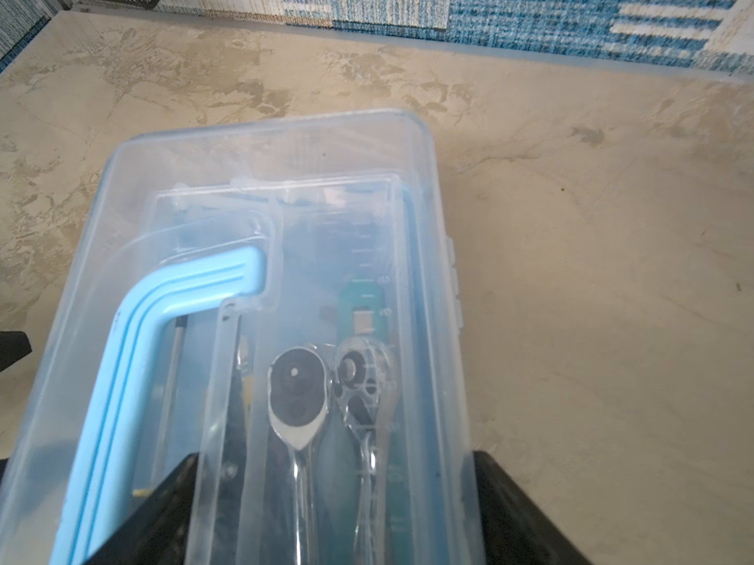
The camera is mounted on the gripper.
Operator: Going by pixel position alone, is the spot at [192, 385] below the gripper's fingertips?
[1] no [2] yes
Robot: 1
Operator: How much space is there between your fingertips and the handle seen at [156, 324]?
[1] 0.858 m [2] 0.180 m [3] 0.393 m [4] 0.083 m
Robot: 4
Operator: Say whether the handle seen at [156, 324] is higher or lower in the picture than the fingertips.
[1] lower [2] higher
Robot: 2
